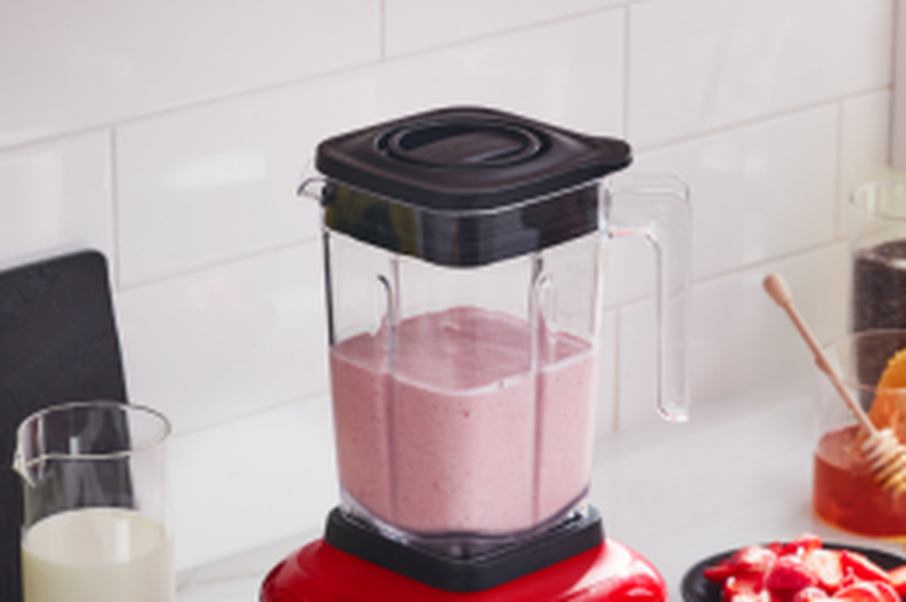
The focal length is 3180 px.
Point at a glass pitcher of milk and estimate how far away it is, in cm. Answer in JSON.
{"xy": [99, 582], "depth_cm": 165.5}
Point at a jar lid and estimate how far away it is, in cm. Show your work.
Pixel: (466, 187)
Opposite edges: (327, 190), (631, 162)
Span in the image = sqrt((631 - 327)**2 + (190 - 162)**2) = 305 px
True span ~ 15.1 cm
Depth = focal length * true span / span in the image = 3180 * 15.1 / 305 = 157.4 cm
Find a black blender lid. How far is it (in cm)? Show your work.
Pixel: (466, 159)
Opposite edges: (316, 159), (631, 159)
Span in the image = 631 - 316 = 315 px
True span ~ 15.6 cm
Depth = focal length * true span / span in the image = 3180 * 15.6 / 315 = 157.5 cm
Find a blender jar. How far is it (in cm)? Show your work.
Pixel: (480, 320)
Opposite edges: (446, 554), (508, 117)
Span in the image = sqrt((508 - 446)**2 + (554 - 117)**2) = 441 px
True span ~ 22.4 cm
Depth = focal length * true span / span in the image = 3180 * 22.4 / 441 = 161.5 cm
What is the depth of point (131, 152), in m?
1.866
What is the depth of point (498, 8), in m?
2.012
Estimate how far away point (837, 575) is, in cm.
189.1
